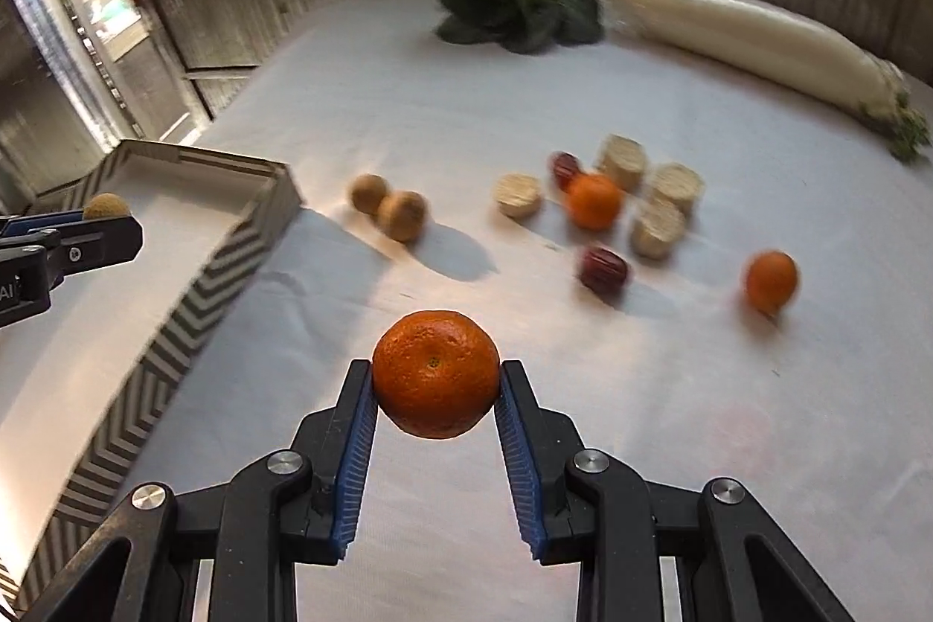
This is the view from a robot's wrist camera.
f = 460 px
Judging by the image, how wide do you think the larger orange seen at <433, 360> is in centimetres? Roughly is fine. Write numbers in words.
Three centimetres
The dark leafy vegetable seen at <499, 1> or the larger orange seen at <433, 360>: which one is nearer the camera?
The larger orange
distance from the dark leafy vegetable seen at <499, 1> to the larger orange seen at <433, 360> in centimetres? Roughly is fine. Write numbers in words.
Forty centimetres
